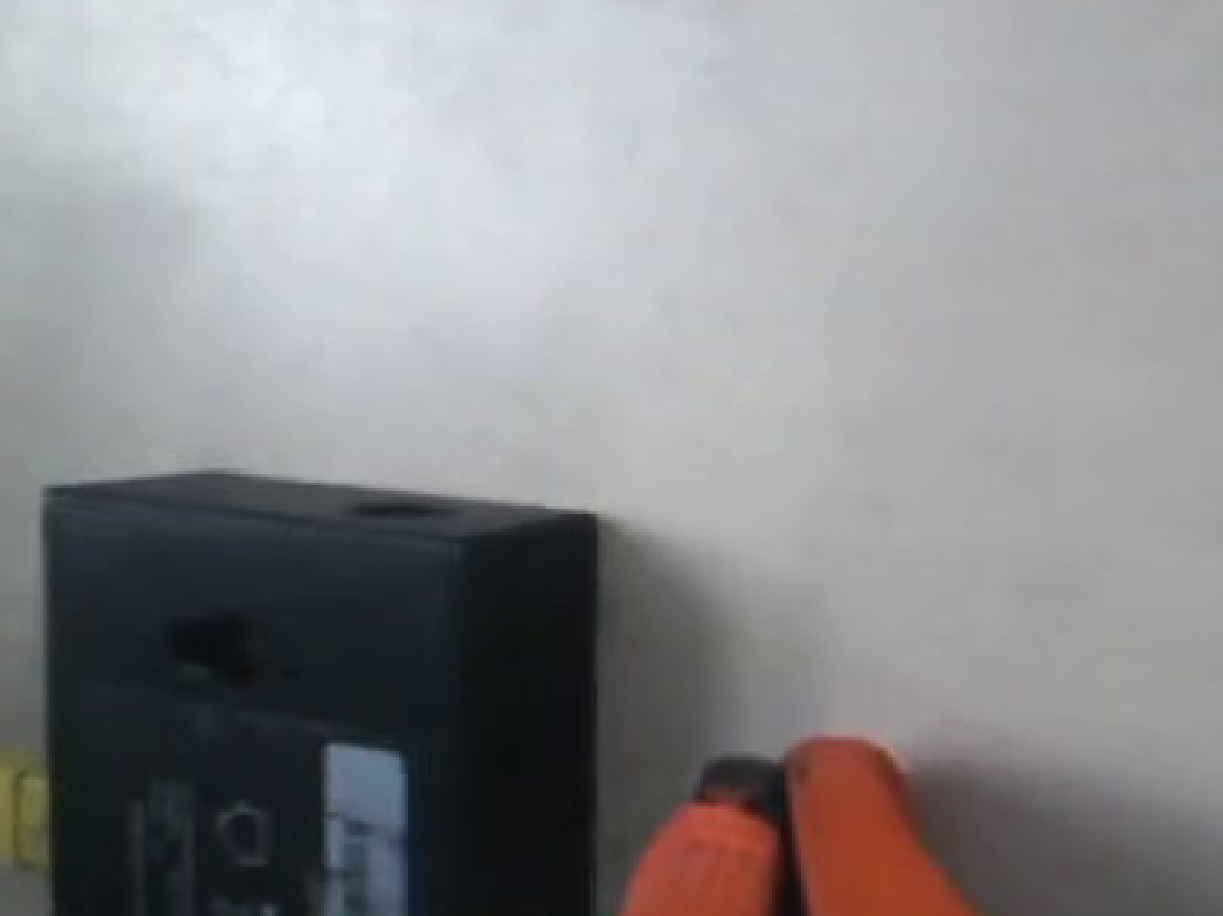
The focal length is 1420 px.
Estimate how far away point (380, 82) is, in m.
0.148
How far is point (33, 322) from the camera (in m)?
0.171
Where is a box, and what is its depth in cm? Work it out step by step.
Position in the image: (319, 807)
Endpoints: (50, 855), (594, 855)
Apparent size = 594 - 50 = 544 px
Actual size ≈ 5.1 cm
Distance = focal length · actual size / apparent size = 1420 · 5.1 / 544 = 13.3 cm
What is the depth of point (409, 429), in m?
0.149
